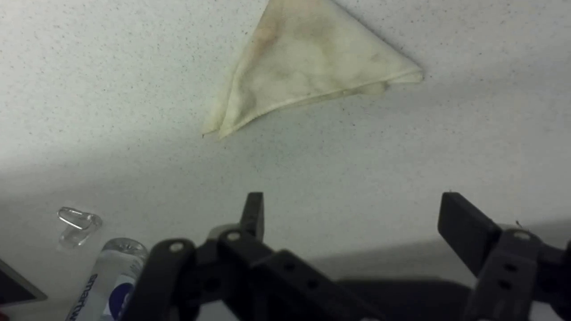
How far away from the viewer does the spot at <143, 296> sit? 87 mm
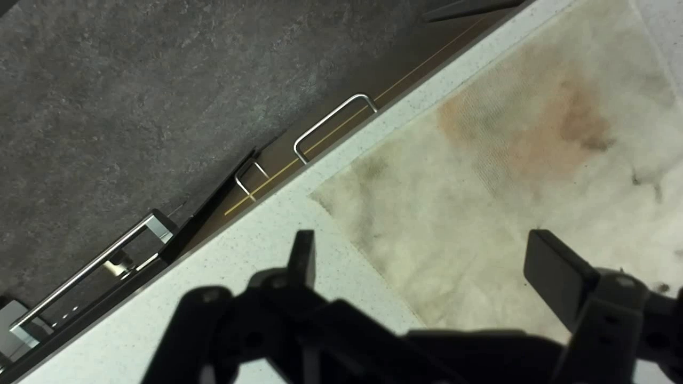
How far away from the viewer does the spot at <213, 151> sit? 1292 mm
